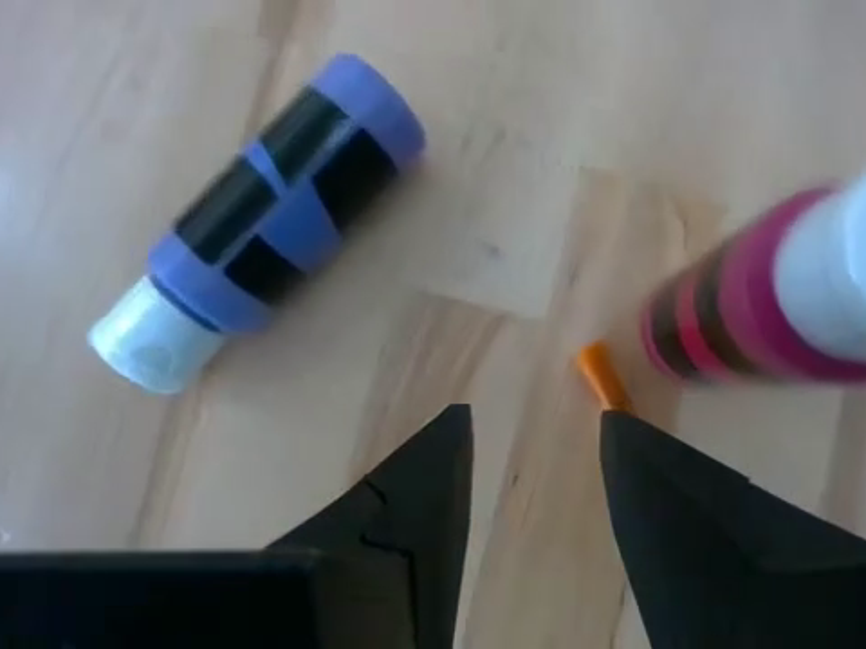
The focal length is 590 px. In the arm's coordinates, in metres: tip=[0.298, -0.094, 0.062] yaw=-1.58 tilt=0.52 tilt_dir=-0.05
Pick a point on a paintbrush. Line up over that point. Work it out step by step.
Paintbrush: pixel (603, 375)
Spot straight below the gripper: (517, 430)
Gap right in the image ≈ 0.024 m
Gap up in the image ≈ 0.015 m
Image right, in the arm's axes = (cos(yaw), sin(yaw)) = (cos(-1.58), sin(-1.58)) = (-0.009, -1.000)
Image up, in the arm's axes = (-sin(yaw), cos(yaw)) = (1.000, -0.009)
Move = gap right · image right + gap up · image up = 0.024 · (-0.009, -1.000) + 0.015 · (1.000, -0.009) = (0.015, -0.024) m
Goal = tip + move = (0.298, -0.094) + (0.015, -0.024) = (0.313, -0.118) m
Distance to move = √(0.015² + (-0.024)²) = 0.028 m
Already lined up (within 0.02 m)? 0.028 ≥ 0.02, so no
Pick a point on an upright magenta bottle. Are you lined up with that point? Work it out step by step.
Upright magenta bottle: pixel (861, 271)
Spot straight below the gripper: (517, 430)
Gap right in the image ≈ 0.034 m
Gap up in the image ≈ 0.019 m
Image right, in the arm's axes = (cos(yaw), sin(yaw)) = (cos(-1.58), sin(-1.58)) = (-0.009, -1.000)
Image up, in the arm's axes = (-sin(yaw), cos(yaw)) = (1.000, -0.009)
Move = gap right · image right + gap up · image up = 0.034 · (-0.009, -1.000) + 0.019 · (1.000, -0.009) = (0.019, -0.034) m
Goal = tip + move = (0.298, -0.094) + (0.019, -0.034) = (0.317, -0.128) m
Distance to move = √(0.019² + (-0.034)²) = 0.039 m
Lined up (within 0.02 m)? 0.039 ≥ 0.02, so no
